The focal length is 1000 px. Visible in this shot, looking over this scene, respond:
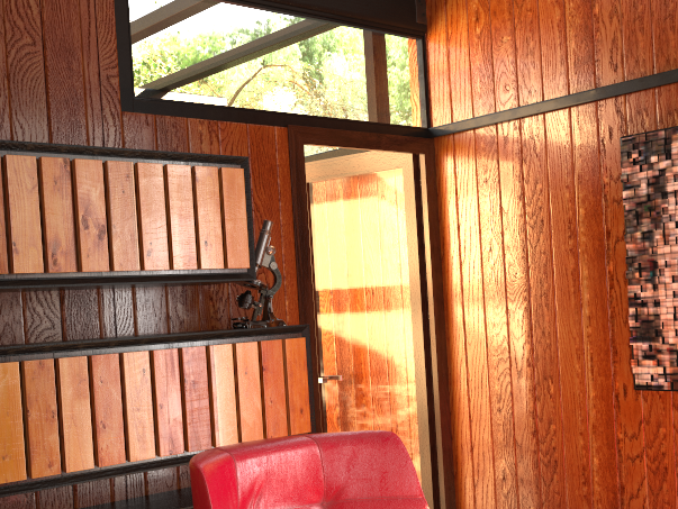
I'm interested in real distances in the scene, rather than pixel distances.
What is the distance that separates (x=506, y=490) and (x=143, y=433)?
1.63 metres

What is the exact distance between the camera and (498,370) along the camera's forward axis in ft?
12.7

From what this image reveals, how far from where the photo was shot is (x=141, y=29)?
3.36 metres

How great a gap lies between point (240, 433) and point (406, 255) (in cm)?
137

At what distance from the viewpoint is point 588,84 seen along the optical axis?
3551mm

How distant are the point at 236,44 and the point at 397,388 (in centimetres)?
157

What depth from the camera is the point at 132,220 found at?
2.90m

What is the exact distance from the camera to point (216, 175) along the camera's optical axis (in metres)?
3.09

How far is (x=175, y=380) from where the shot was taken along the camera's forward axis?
116 inches

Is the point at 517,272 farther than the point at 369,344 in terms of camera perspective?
No

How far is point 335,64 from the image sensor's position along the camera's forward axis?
3884mm

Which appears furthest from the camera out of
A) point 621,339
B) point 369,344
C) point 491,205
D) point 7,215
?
point 369,344

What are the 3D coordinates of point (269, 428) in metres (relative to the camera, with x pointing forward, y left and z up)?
(3.14, 0.22, -0.55)

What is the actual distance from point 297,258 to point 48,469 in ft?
4.20

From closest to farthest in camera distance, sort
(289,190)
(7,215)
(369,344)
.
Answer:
(7,215) < (289,190) < (369,344)

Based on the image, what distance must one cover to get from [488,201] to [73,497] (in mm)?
1898

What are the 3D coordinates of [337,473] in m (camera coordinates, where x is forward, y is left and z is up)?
(2.31, 0.00, -0.51)

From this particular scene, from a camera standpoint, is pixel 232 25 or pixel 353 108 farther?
pixel 353 108

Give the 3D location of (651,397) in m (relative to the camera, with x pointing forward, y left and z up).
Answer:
(3.35, -1.08, -0.49)

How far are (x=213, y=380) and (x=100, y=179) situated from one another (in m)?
0.67

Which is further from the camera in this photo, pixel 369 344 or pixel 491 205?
pixel 369 344

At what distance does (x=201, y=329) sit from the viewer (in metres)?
3.38

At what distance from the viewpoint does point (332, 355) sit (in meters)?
4.46
